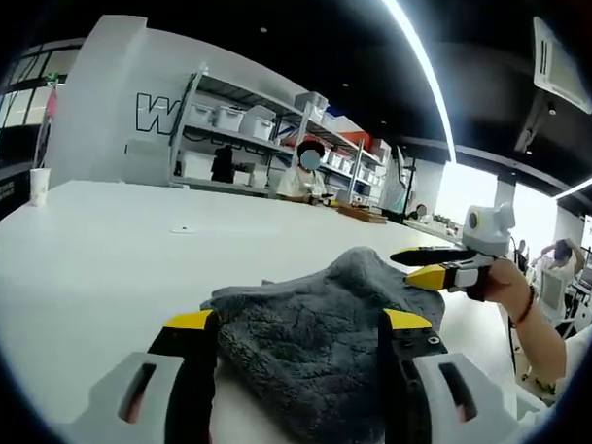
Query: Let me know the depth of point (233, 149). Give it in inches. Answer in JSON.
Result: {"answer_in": 104.4}
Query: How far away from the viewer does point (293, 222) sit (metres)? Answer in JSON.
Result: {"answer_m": 0.694}
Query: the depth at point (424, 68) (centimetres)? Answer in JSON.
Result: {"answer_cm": 145.4}
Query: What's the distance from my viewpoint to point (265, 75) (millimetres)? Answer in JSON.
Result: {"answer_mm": 2528}
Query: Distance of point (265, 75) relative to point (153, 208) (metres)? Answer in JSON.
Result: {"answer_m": 3.023}
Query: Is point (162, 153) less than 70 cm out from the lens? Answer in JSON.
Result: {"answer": false}
